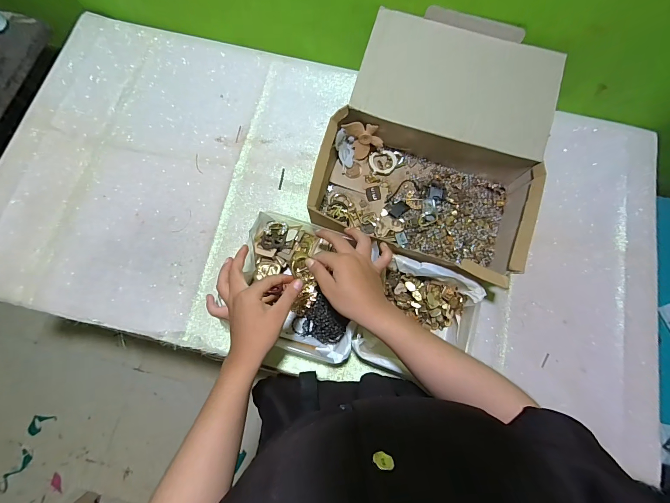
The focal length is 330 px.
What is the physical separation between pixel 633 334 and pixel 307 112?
68.6 cm

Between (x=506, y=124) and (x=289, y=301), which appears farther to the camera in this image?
(x=506, y=124)

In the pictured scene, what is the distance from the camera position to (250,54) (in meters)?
0.67

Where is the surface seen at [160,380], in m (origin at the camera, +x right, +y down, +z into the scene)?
(-0.652, 0.480, 1.219)

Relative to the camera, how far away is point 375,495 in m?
0.20

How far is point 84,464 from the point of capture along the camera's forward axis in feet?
3.65

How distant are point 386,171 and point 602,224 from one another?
1.299 ft

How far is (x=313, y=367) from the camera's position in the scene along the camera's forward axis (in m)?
0.53

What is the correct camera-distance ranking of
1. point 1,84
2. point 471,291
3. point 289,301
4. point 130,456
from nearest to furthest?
point 289,301
point 471,291
point 1,84
point 130,456

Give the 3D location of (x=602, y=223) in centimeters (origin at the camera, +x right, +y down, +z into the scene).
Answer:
(47.8, -5.1, 59.0)

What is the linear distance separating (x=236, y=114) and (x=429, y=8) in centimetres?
38.3

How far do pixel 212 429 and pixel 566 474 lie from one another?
313 millimetres

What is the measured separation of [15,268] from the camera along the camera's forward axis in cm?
55.5

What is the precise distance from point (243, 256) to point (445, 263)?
284 millimetres

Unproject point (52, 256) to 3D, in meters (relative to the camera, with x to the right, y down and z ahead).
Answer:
(-0.493, 0.008, 0.569)

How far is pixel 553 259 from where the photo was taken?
0.58m

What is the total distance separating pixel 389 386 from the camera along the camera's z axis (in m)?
0.44

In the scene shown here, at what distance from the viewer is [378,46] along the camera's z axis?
52.2 centimetres

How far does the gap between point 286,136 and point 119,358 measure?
1084mm

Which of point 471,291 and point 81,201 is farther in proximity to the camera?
point 81,201

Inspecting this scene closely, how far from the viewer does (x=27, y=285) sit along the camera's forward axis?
0.55m

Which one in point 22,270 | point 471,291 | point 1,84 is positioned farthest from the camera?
point 1,84
